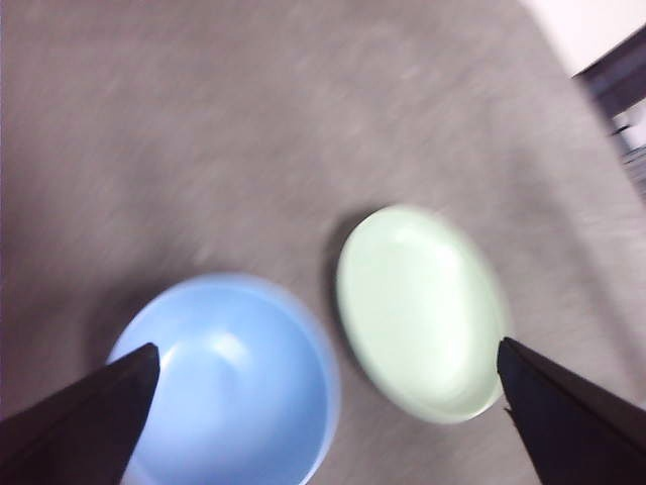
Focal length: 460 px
side shift to align with the plate at pixel (419, 308): 8 cm right
fingertips to the bowl at pixel (227, 379) along approach axis: 16 cm
Gripper-view vertical move to the bowl at pixel (227, 379): Down
side shift to align with the bowl at pixel (227, 379): 7 cm left
